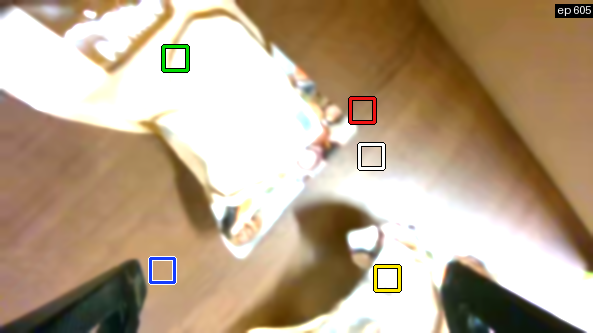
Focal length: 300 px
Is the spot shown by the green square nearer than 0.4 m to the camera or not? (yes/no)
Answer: yes
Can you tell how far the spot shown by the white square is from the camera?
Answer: 0.293 m
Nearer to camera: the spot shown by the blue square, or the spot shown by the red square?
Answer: the spot shown by the blue square
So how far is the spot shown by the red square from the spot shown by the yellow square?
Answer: 0.152 m
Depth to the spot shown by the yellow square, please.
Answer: 0.245 m
